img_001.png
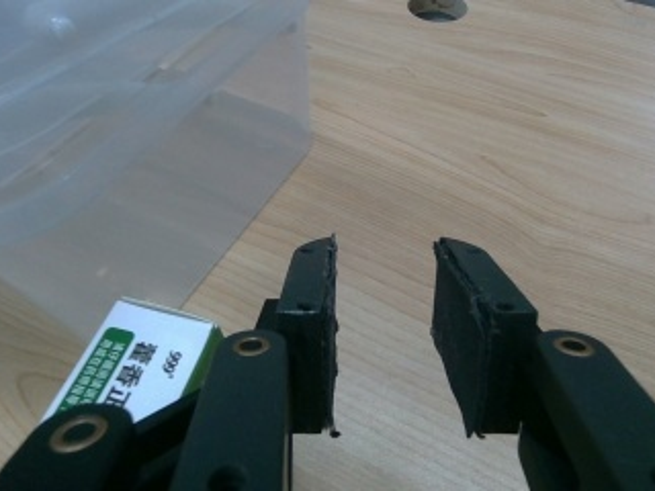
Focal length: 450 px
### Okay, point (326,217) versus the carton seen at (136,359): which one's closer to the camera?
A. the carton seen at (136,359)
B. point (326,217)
A

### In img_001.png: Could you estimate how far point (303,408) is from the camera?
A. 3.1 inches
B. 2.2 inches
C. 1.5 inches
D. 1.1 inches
A

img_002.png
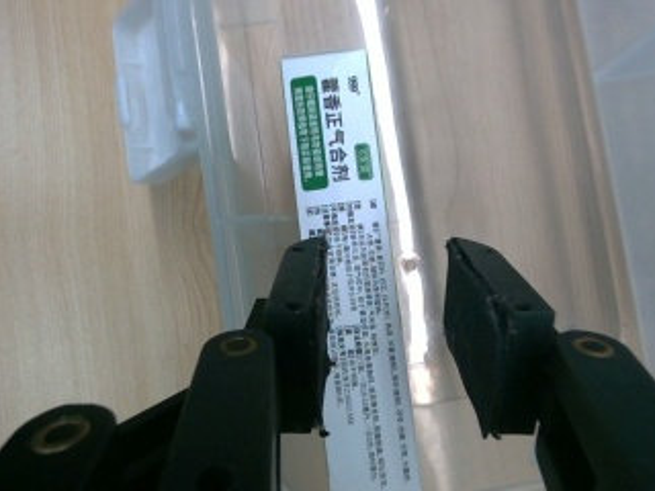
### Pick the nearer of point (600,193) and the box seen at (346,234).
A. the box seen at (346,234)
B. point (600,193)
A

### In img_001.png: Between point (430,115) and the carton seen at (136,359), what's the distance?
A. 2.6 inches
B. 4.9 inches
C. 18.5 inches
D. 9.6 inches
D

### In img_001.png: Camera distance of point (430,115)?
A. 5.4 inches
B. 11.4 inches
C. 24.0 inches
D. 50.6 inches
B

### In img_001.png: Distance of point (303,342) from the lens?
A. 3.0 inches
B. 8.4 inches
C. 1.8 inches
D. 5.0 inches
A

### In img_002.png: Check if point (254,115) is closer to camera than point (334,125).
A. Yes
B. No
B

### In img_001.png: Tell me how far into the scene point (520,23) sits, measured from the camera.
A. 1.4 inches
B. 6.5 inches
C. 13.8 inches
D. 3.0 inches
C

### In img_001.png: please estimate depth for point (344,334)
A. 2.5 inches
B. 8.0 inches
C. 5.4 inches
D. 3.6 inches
B

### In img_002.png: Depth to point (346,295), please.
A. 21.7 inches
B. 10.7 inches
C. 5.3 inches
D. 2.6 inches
C

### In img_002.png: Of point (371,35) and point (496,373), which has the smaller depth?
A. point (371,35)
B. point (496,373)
B

